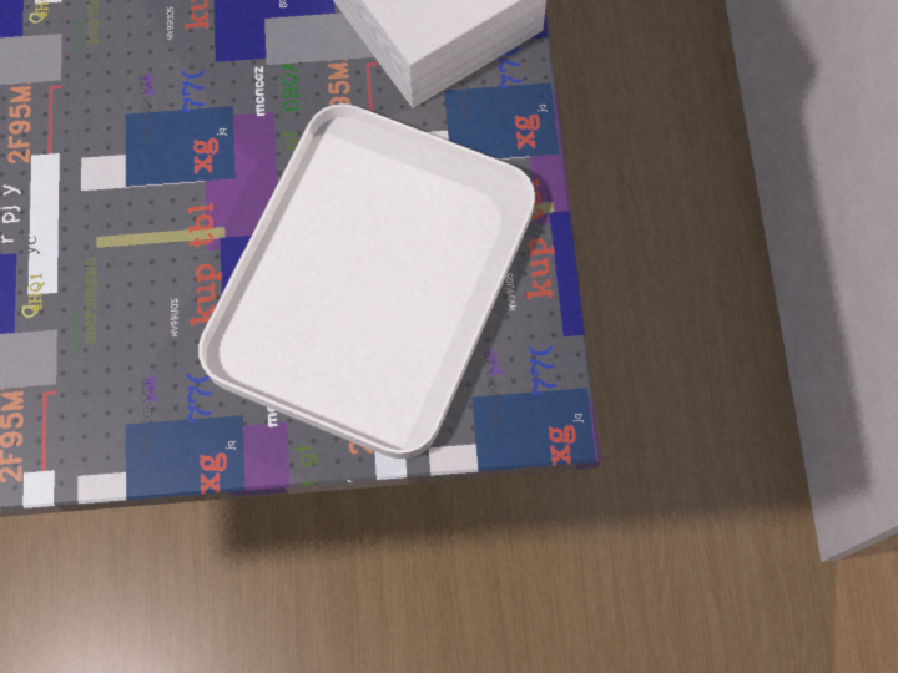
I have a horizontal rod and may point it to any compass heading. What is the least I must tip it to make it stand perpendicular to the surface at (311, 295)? 90°
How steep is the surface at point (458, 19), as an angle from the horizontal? 0°
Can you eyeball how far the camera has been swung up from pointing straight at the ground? 18°
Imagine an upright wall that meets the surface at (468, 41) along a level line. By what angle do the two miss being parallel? 0°
